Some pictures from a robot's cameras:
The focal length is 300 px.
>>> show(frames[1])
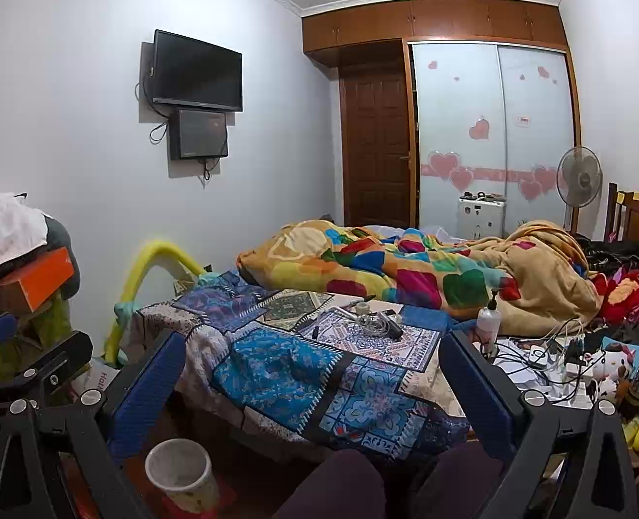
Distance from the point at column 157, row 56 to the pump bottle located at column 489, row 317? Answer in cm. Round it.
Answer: 179 cm
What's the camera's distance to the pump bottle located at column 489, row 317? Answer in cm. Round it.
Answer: 72 cm
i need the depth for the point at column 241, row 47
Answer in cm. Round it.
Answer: 174 cm
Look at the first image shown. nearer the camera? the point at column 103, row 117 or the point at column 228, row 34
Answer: the point at column 103, row 117
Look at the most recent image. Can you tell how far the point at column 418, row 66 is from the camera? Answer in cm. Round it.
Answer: 212 cm
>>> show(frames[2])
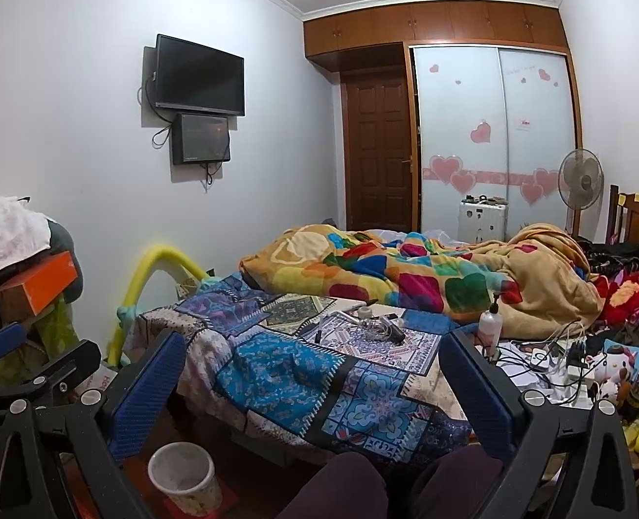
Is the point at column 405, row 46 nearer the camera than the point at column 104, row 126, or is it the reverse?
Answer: the point at column 104, row 126
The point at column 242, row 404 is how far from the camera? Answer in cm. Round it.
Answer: 61 cm
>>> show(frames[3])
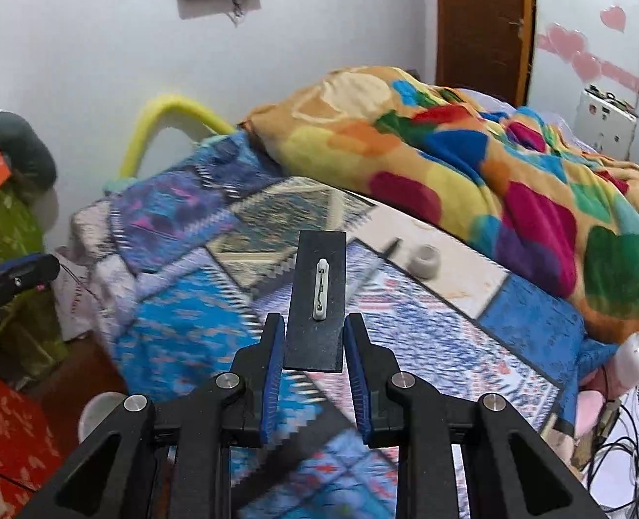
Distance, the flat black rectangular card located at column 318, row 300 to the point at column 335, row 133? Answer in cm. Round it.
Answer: 51 cm
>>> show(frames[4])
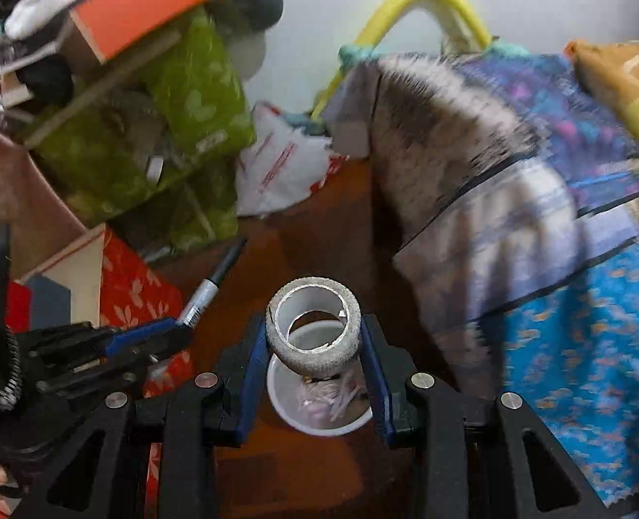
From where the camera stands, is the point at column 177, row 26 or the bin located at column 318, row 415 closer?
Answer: the point at column 177, row 26
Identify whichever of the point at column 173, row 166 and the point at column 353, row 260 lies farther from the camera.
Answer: the point at column 353, row 260
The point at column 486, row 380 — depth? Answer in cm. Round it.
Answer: 25 cm
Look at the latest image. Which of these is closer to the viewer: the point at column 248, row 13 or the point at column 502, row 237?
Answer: the point at column 502, row 237
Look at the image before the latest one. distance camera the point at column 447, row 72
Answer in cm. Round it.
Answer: 218 cm
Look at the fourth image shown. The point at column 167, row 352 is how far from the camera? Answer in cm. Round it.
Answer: 16 cm
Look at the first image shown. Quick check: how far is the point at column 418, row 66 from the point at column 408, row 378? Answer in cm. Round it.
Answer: 255 cm
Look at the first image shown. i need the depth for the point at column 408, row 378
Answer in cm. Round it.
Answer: 55 cm
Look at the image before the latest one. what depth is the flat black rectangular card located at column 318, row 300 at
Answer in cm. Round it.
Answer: 13 cm
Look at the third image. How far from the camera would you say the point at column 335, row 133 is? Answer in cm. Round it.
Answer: 57 cm
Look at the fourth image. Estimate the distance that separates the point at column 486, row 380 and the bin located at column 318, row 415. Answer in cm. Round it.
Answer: 40 cm
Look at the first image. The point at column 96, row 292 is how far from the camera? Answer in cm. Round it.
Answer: 112 cm
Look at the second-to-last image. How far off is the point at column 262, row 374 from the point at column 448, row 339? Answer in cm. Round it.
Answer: 26 cm
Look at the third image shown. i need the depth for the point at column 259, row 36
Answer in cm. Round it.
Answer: 113 cm
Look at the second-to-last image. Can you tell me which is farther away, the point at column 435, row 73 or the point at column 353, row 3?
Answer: the point at column 435, row 73
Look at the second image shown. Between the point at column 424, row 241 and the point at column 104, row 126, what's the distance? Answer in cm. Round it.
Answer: 166 cm
